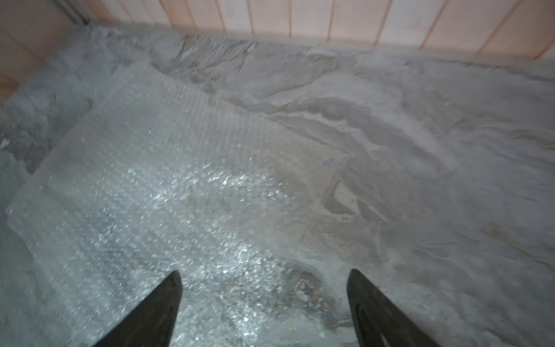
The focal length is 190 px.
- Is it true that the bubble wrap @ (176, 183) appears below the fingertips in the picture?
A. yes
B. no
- B
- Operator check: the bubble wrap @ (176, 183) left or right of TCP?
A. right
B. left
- B
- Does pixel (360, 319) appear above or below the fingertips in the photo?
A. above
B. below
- B
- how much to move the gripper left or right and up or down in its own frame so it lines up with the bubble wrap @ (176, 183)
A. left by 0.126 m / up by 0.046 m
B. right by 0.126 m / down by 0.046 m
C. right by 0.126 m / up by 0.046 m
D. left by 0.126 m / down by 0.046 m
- D
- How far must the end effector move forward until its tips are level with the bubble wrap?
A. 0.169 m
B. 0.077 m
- A
